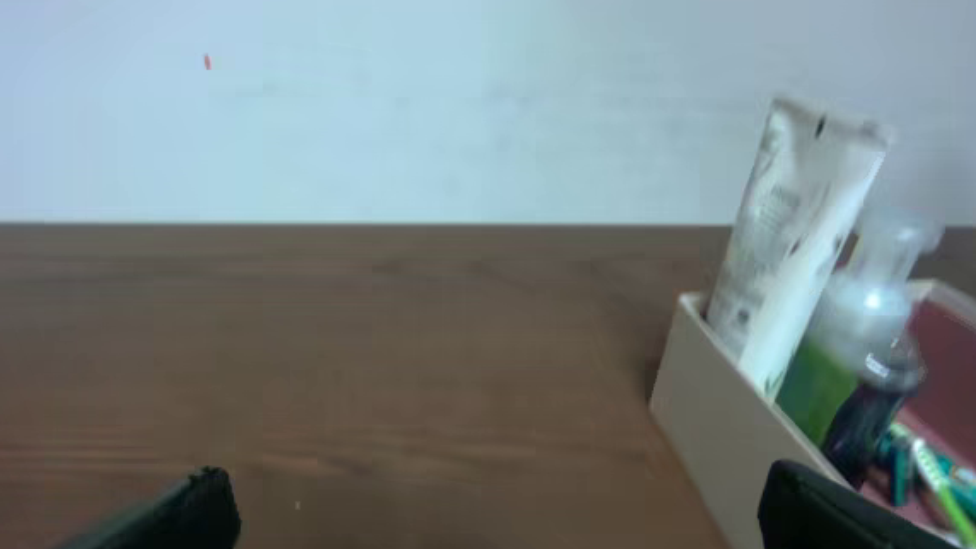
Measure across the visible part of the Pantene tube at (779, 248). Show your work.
True size ≈ 5.2 cm
Edge pixels: (733, 234), (834, 265)
Size in the image = √((834 - 733)² + (265 - 234)²) = 106 px
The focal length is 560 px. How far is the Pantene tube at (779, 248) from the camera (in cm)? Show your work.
Distance = focal length × true size / size in the image = 560 × 5.2 / 106 = 27.5 cm
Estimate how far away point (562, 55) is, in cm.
54.3
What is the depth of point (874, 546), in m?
0.068
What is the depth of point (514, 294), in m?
0.511
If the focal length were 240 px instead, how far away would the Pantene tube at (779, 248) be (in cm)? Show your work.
Distance = focal length × true size / size in the image = 240 × 5.2 / 106 = 11.8 cm
